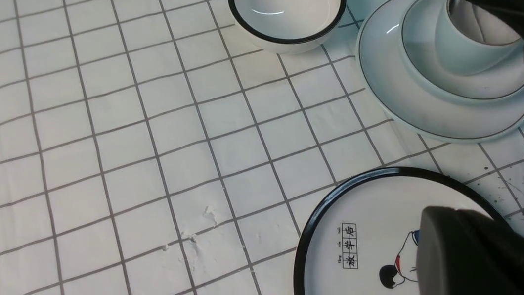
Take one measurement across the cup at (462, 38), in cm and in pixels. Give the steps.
Actual size ≈ 6.5 cm
Opposite edges: (437, 20), (497, 63)
Size in pixels = √((497 - 437)² + (63 - 20)²) = 74 px
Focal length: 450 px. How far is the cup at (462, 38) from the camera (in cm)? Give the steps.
Distance from the camera = focal length × actual size / size in pixels = 450 × 6.5 / 74 = 39.5 cm
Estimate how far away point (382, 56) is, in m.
0.454
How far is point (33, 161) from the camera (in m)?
0.397
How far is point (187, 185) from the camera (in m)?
0.394
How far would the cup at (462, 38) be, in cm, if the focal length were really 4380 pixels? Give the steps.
Distance from the camera = focal length × actual size / size in pixels = 4380 × 6.5 / 74 = 384.7 cm
